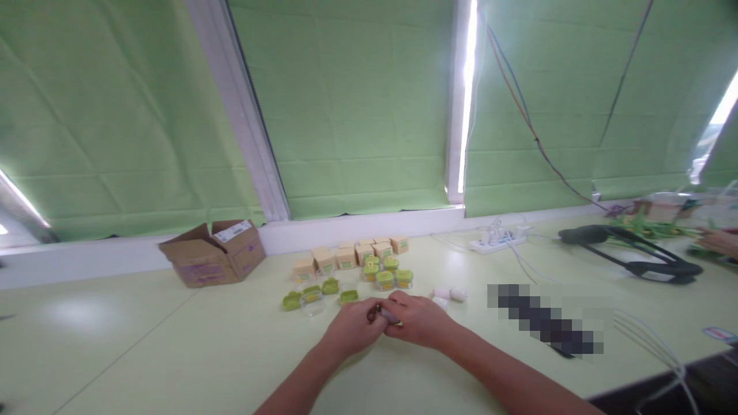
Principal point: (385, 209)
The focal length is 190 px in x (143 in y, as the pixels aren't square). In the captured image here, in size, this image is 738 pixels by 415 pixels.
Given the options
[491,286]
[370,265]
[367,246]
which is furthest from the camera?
[367,246]

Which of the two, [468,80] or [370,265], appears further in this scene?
[468,80]

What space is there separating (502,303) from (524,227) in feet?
1.323

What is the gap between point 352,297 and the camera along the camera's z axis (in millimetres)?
443

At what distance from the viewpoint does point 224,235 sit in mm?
551

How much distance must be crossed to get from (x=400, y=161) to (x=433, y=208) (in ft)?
1.027

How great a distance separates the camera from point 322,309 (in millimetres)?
419

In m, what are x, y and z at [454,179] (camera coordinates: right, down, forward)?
(0.318, -0.186, 0.863)

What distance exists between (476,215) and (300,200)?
771mm

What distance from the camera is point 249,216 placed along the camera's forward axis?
76.6 centimetres

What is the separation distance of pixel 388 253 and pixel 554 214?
2.648 ft

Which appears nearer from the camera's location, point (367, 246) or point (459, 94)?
point (367, 246)

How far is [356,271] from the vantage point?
1.848 feet

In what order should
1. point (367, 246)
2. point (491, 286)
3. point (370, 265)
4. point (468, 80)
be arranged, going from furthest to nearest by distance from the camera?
1. point (468, 80)
2. point (367, 246)
3. point (370, 265)
4. point (491, 286)

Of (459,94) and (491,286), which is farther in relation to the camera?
(459,94)

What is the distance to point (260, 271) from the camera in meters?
0.575

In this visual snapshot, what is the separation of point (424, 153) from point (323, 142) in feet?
1.381

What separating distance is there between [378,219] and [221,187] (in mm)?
640

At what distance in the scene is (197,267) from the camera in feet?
1.719

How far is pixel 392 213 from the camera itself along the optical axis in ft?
2.648

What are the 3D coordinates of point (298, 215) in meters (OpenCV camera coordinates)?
(-0.365, 0.029, 0.794)

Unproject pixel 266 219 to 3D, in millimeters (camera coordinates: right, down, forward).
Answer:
(-475, 52, 755)

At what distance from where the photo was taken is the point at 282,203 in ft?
2.443
